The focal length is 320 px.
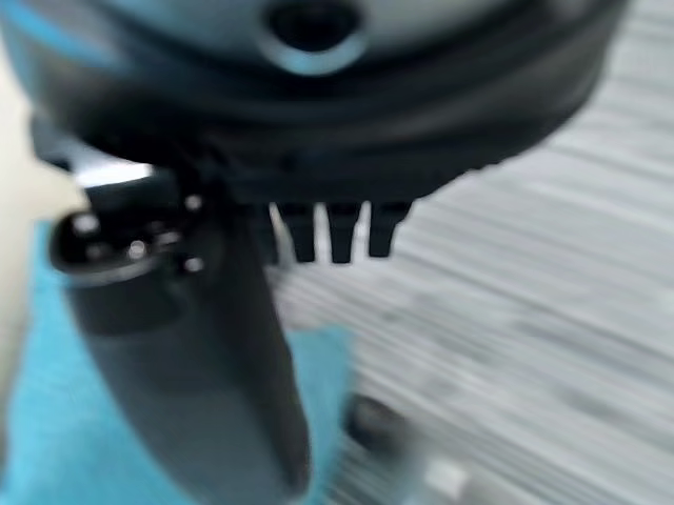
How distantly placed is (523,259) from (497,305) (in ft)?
0.278

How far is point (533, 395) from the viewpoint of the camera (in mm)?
434

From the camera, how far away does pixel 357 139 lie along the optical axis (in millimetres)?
53

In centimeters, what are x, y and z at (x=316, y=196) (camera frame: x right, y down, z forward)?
(-0.4, -1.4, 6.6)

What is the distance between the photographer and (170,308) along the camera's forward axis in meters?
0.061

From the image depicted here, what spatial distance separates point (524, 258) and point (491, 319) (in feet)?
0.362

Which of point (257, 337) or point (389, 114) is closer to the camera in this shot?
point (389, 114)

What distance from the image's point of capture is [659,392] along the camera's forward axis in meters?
0.396

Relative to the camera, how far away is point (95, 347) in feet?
0.209

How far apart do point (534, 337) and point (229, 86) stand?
52.5 cm

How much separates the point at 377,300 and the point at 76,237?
493 mm

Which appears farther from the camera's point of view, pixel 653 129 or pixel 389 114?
pixel 653 129

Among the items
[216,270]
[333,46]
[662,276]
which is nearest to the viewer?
[333,46]

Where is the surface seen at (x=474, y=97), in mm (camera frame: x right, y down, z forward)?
(21, -25, 48)

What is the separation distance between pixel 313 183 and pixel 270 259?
0.225ft

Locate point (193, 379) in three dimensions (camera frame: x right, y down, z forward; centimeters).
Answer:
(-3.1, 2.6, 7.0)

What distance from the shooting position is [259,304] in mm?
77

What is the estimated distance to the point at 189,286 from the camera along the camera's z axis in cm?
6.2

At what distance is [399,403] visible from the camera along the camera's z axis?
0.475m

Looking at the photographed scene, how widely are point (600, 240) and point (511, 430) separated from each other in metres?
0.307

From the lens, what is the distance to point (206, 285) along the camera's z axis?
6.4 cm

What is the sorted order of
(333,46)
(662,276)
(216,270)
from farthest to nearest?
(662,276), (216,270), (333,46)

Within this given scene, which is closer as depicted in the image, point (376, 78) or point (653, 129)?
point (376, 78)
